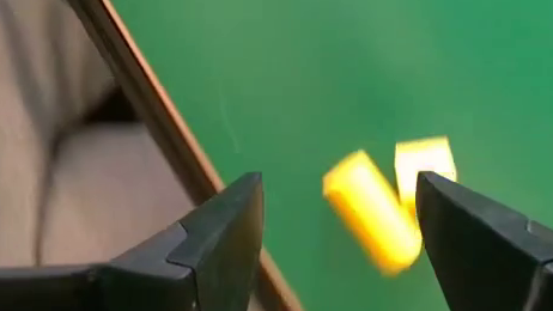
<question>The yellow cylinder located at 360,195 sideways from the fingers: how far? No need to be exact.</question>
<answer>right: 2 centimeters</answer>
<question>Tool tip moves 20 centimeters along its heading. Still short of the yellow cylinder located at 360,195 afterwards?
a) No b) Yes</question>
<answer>a</answer>
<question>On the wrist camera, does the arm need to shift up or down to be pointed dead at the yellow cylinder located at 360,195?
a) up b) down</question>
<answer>b</answer>
